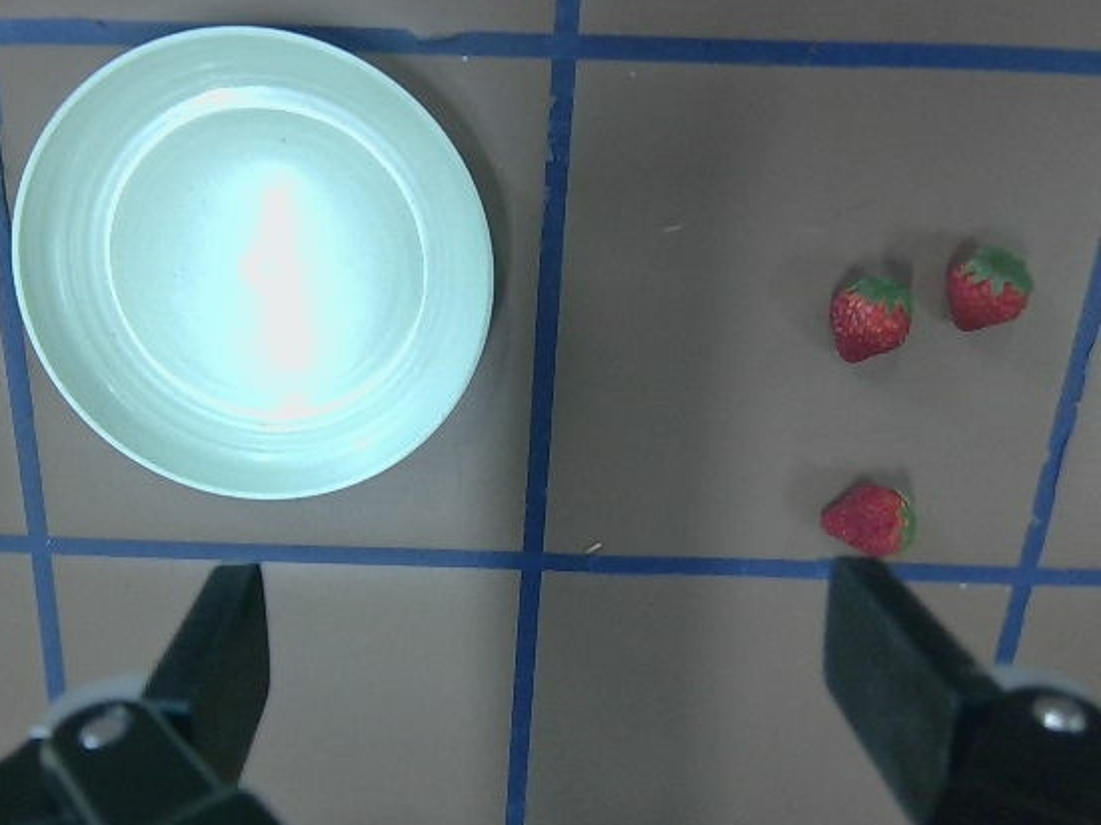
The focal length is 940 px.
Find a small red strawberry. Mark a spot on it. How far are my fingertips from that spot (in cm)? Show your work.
Where the fingertips would meet: at (544, 583), depth: about 15.9 cm
Small red strawberry: at (872, 308), depth: about 38.5 cm
Forward = object depth - fingertip depth = 38.5 - 15.9 = 22.6 cm
Right of the fingertips: about 15.1 cm
Down from the fingertips: about -5.8 cm
Total distance = sqrt(forward^2 + right^2 + down^2) = sqrt(22.6^2 + 15.1^2 + (-5.8)^2) = 27.8 cm
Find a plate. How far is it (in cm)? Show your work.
Pixel: (254, 250)
Opposite edges: (14, 262), (490, 262)
Apparent size = 490 - 14 = 476 px
Real size: about 19.5 cm
Depth = focal length * real size / apparent size = 940 * 19.5 / 476 = 38.5 cm
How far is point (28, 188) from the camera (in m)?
0.37
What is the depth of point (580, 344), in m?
0.42
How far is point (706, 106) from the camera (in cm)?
38.5
